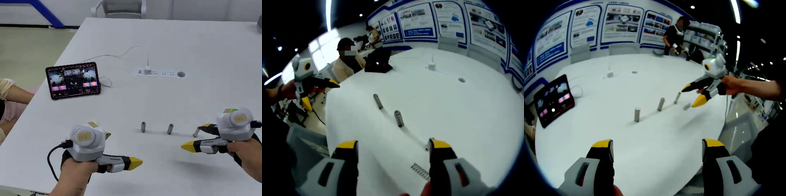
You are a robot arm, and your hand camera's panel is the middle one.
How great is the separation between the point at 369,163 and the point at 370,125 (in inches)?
4.42

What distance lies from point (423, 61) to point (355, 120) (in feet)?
1.762

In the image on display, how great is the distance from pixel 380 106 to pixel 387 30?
3386 millimetres

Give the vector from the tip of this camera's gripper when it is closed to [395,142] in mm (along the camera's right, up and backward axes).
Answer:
(-1, -37, -65)

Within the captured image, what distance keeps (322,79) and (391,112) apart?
26.6cm

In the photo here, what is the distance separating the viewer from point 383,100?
0.310m

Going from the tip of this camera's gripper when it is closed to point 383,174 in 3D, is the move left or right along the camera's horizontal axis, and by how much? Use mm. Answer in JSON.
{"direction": "left", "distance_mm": 29}

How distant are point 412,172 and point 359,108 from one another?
27.6 cm

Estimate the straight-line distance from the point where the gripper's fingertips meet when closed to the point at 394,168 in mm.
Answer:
85

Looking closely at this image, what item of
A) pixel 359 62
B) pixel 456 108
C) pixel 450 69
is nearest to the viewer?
pixel 456 108

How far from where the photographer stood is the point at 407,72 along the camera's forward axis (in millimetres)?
437

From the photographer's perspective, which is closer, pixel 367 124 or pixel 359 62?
pixel 367 124

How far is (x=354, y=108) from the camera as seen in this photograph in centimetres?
31.4

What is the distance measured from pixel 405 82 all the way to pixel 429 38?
213.6 centimetres

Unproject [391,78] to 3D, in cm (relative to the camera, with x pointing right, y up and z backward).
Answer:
(-1.7, 11.7, -42.4)

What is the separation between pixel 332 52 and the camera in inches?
105.83

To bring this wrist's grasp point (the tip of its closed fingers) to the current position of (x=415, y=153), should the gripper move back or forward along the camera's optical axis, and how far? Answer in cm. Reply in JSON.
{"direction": "forward", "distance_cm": 3.4}

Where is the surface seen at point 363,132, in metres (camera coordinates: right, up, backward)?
(-0.090, -0.091, -0.229)

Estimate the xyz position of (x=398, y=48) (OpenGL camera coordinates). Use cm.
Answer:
(13.5, 193.2, -273.7)

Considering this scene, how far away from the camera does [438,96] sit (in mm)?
263

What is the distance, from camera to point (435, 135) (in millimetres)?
179

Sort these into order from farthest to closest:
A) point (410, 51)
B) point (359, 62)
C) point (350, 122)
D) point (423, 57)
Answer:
point (359, 62)
point (410, 51)
point (423, 57)
point (350, 122)

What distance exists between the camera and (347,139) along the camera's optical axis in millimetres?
217

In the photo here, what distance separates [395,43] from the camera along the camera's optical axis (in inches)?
102.57

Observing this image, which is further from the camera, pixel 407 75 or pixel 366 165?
pixel 407 75

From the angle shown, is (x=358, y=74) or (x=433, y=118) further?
(x=358, y=74)

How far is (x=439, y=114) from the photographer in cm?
21.7
